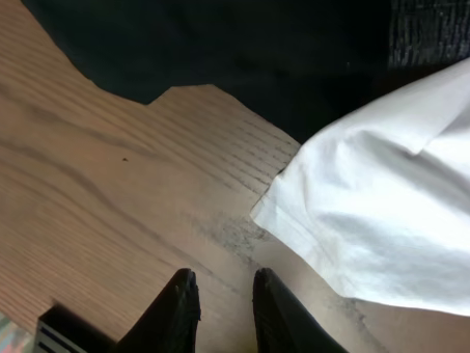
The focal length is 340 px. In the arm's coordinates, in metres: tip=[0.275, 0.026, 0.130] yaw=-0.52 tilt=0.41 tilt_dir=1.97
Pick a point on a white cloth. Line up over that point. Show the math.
White cloth: pixel (408, 201)
Where the gripper would land: (291, 180)
Error right in the image: about 0.066 m
Error up in the image: about -0.005 m
Image right, in the arm's axes = (cos(yaw), sin(yaw)) = (cos(-0.52), sin(-0.52)) = (0.868, -0.497)
Image up, in the arm's axes = (-sin(yaw), cos(yaw)) = (0.497, 0.868)
Move = error right * image right + error up * image up = 0.066 * (0.868, -0.497) + (-0.005) * (0.497, 0.868) = (0.055, -0.037) m
Target = tip + move = (0.275, 0.026) + (0.055, -0.037) = (0.330, -0.011) m
Distance to move = sqrt(0.055^2 + (-0.037)^2) = 0.066 m
Lined up already (within 0.02 m)? 0.066 >= 0.02, so no
